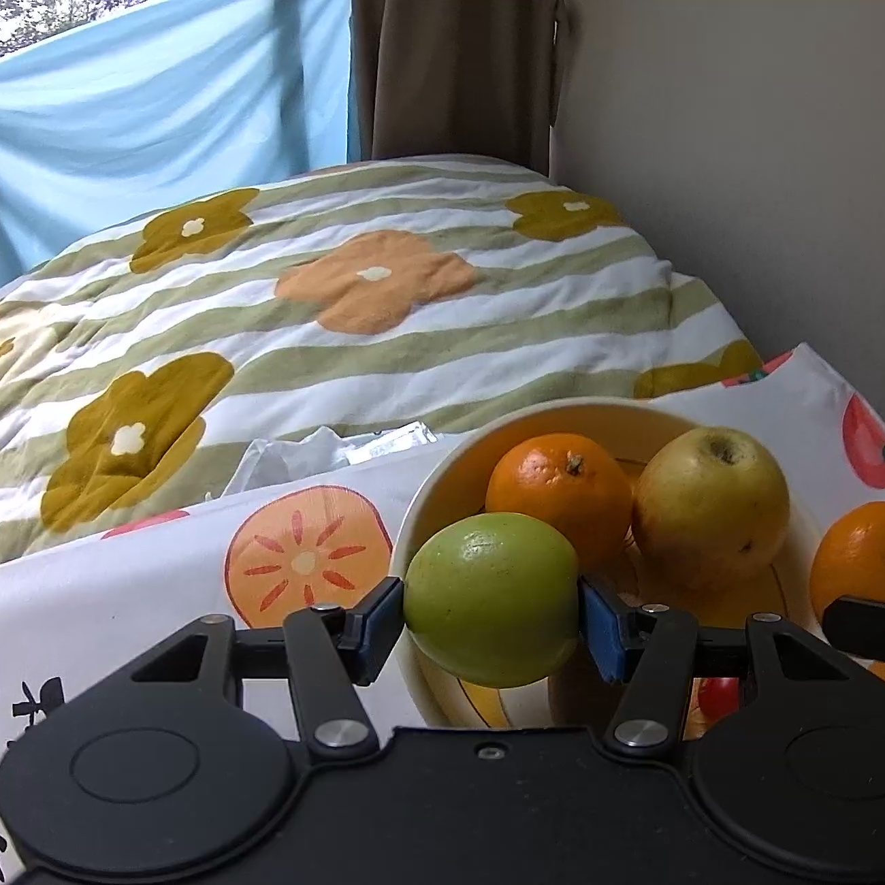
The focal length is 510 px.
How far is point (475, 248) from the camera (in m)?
0.762
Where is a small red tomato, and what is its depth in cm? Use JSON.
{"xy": [717, 696], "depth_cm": 16.5}
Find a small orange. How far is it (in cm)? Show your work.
Location: (562, 480)
Edge pixels: (505, 454), (627, 529)
Span in the image = √((627 − 505)² + (529 − 454)²) = 143 px
Physical span ≈ 5.9 cm
Distance from the camera = focal length × physical span / span in the image = 510 × 5.9 / 143 = 21.0 cm
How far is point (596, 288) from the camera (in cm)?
68.9
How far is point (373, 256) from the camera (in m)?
0.725
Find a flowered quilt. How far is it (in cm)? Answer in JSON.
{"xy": [453, 293], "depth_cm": 68.3}
